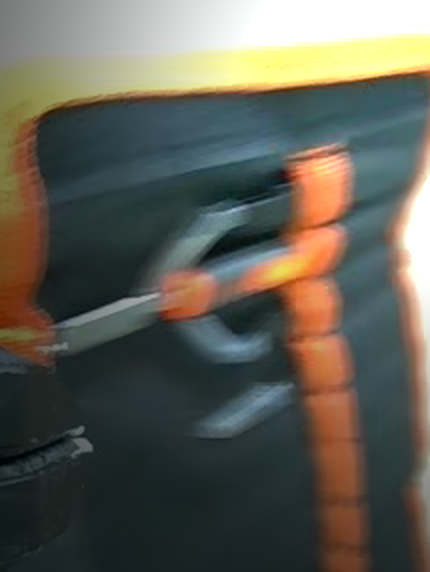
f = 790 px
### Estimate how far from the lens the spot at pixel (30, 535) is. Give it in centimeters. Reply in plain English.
The camera sees the spot at pixel (30, 535) at a depth of 7.2cm.

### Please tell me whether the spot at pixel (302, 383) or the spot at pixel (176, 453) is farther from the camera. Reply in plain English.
Of the pair the spot at pixel (302, 383) and the spot at pixel (176, 453), the one farther out is the spot at pixel (302, 383).

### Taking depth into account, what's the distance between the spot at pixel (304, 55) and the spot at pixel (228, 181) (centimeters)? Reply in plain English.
Between the spot at pixel (304, 55) and the spot at pixel (228, 181), the distance is 3.9cm.

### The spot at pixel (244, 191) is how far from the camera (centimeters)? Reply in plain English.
The distance from the camera to the spot at pixel (244, 191) is 19.1cm.

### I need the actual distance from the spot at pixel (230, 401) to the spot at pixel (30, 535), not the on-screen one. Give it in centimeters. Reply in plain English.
The spot at pixel (230, 401) and the spot at pixel (30, 535) are 13.0cm apart.

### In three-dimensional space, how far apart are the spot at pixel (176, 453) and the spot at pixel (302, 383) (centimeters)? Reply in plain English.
The distance from the spot at pixel (176, 453) to the spot at pixel (302, 383) is 5.6cm.

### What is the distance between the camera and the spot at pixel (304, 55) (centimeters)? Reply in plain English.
By my estimate, the spot at pixel (304, 55) is 19.8cm from the camera.

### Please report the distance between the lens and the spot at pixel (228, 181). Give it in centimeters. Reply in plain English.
From the viewpoint of this photo, the spot at pixel (228, 181) is 18.3cm away.

